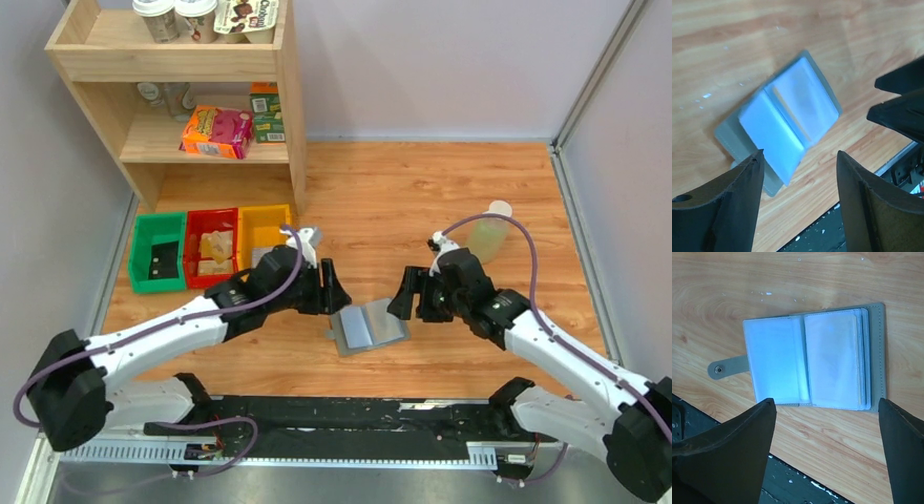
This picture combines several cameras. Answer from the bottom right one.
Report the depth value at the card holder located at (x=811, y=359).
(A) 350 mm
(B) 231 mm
(B)
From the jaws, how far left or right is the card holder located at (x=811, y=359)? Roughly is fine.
10 mm to the left.
